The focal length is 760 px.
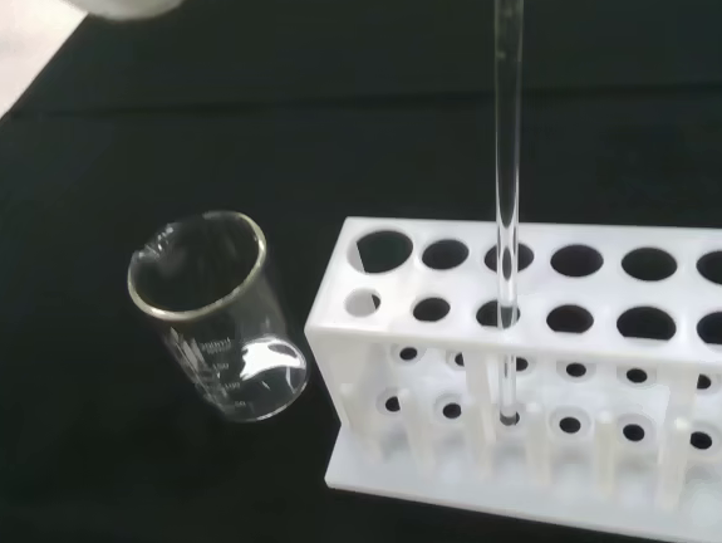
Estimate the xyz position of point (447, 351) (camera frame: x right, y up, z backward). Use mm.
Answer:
(47, -43, -412)

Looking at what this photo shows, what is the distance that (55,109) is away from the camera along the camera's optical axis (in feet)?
2.230

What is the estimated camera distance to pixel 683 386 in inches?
11.67

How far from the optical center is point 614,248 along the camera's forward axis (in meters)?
0.330

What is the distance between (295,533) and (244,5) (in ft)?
1.770

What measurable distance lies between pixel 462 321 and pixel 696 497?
0.129 metres

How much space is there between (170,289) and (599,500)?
0.228m

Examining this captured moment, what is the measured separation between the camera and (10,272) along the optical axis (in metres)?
0.542

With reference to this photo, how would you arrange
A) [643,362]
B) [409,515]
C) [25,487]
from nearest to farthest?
1. [643,362]
2. [409,515]
3. [25,487]

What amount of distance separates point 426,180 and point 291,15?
0.911 feet

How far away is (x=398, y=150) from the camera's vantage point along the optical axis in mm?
547

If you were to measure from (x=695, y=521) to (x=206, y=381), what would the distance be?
0.233 meters

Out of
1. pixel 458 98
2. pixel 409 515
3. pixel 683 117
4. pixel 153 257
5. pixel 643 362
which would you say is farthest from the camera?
pixel 458 98

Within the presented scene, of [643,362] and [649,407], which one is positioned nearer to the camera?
[643,362]

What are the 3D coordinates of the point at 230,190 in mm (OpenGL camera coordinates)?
(-94, 59, -554)

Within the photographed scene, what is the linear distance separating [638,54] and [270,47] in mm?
305

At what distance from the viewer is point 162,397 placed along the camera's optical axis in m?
0.437

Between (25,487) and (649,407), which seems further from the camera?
(25,487)

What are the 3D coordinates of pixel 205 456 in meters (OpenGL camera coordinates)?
(-0.082, -0.098, -0.405)

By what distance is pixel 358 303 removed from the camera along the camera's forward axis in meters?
0.344

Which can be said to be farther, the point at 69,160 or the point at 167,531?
the point at 69,160

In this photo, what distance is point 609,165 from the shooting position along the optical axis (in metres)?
0.493

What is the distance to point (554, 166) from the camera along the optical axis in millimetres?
502
